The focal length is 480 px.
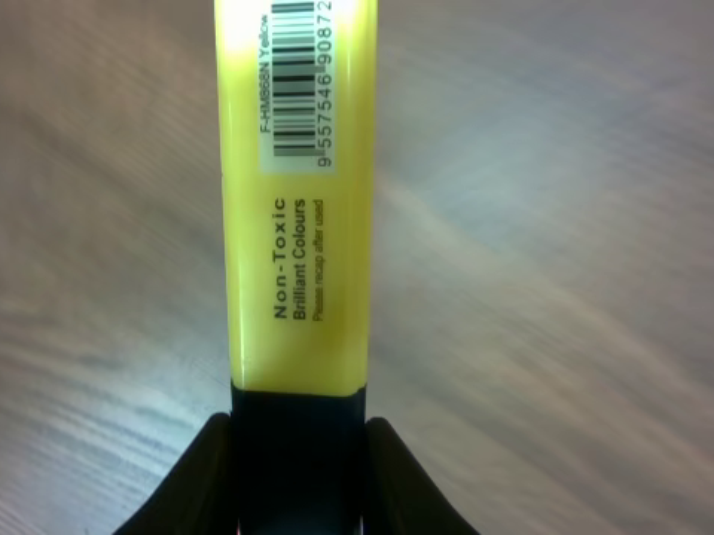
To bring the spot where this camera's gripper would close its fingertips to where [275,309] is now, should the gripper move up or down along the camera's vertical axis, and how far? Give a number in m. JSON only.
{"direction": "up", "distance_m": 0.028}

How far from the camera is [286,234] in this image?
2.90 inches

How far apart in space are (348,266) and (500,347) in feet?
0.645

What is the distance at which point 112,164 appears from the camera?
0.796 feet

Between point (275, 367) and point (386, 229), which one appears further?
point (386, 229)

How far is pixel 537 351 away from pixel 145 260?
20.9cm

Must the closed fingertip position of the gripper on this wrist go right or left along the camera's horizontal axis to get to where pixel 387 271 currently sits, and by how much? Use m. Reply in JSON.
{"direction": "right", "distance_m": 0.025}

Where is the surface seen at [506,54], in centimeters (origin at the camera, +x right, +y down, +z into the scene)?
(7.0, -10.1, 23.5)

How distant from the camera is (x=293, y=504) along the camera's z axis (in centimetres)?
8.1

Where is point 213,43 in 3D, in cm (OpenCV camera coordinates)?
(-7.2, -11.3, 23.5)

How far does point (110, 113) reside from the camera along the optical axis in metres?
0.239

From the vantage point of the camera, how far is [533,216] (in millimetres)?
245

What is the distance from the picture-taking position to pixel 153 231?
0.247m

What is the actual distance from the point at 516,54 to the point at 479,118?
33 mm

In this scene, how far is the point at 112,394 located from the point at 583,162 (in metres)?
0.275

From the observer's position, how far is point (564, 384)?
25.5 centimetres

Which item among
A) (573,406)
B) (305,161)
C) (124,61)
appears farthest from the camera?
(573,406)

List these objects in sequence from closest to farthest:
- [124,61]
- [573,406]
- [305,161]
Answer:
[305,161] → [124,61] → [573,406]

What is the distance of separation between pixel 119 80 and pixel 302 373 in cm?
22.7

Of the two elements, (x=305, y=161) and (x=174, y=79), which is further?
(x=174, y=79)

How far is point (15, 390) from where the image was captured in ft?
0.852

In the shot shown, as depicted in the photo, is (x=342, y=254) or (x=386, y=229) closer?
(x=342, y=254)

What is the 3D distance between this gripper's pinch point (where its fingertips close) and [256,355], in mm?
27

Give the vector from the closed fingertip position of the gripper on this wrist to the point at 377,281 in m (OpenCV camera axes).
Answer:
(0.020, -0.027, 0.155)

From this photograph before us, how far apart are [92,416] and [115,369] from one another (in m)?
0.033

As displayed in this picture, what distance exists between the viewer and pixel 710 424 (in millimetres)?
257

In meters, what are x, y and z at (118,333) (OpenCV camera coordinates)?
(-0.132, 0.037, 0.255)
